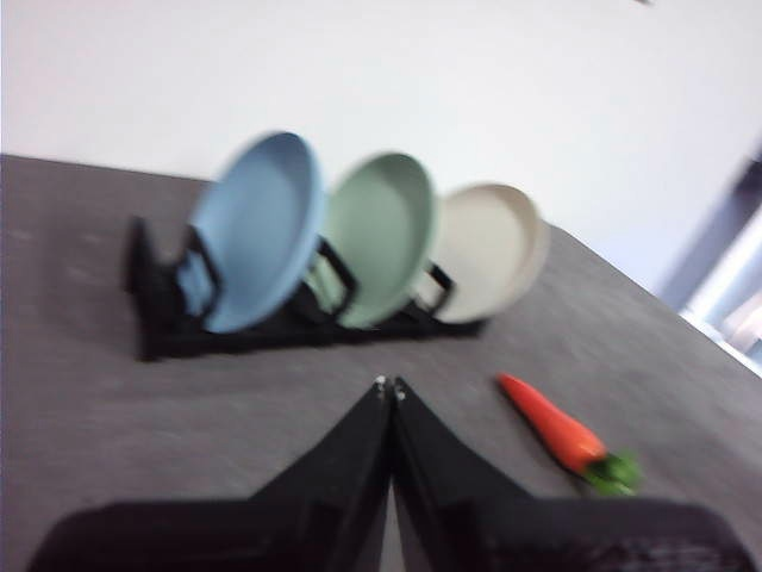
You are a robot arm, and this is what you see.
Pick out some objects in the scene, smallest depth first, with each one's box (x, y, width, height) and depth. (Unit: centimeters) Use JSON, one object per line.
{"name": "black dish rack", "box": [124, 217, 363, 144], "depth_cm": 47.5}
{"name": "blue plate", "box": [176, 132, 149, 200], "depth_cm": 53.1}
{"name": "orange carrot", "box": [499, 373, 108, 102], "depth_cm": 53.3}
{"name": "green plate", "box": [308, 154, 129, 174], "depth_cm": 62.1}

